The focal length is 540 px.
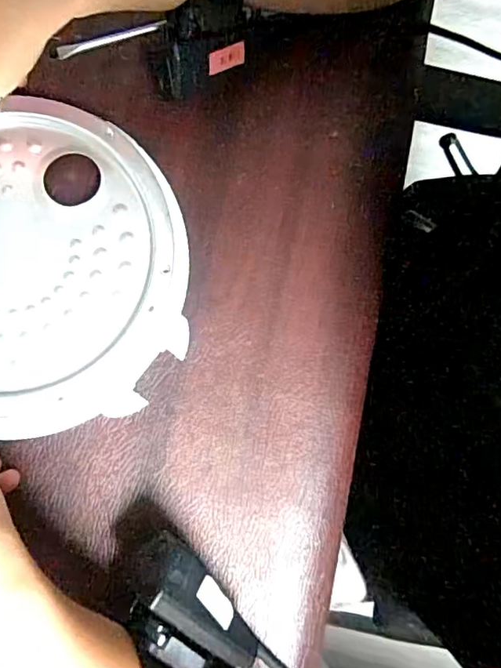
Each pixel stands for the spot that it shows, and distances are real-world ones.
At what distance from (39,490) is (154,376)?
0.09 m

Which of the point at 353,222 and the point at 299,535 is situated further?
the point at 353,222

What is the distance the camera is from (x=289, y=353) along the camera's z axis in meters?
0.32

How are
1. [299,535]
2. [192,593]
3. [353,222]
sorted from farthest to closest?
1. [353,222]
2. [299,535]
3. [192,593]

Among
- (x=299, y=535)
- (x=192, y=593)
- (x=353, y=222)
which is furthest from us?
(x=353, y=222)

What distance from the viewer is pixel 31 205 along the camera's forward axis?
11.65 inches

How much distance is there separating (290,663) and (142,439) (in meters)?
0.14

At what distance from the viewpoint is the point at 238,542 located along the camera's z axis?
0.30 metres

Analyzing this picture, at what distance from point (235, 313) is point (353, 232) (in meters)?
0.09

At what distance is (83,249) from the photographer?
0.977 ft

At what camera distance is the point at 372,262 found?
34.6 cm

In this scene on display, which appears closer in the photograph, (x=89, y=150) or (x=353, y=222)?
(x=89, y=150)

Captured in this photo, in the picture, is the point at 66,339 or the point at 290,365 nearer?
the point at 66,339

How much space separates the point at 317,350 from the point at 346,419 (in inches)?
1.65

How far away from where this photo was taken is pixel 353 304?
33.2 centimetres

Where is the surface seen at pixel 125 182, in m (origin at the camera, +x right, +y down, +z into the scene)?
(-0.073, -0.088, 0.304)

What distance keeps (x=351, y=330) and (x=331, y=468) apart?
0.263 feet

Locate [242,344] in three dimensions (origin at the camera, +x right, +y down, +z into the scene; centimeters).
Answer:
(-0.6, 0.6, 31.7)

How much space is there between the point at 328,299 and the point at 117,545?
0.602 feet

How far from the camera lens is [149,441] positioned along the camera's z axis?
11.80 inches

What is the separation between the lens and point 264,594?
0.30 meters

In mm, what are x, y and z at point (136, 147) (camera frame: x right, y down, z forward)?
(-69, -113, 314)

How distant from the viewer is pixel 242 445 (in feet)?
1.01
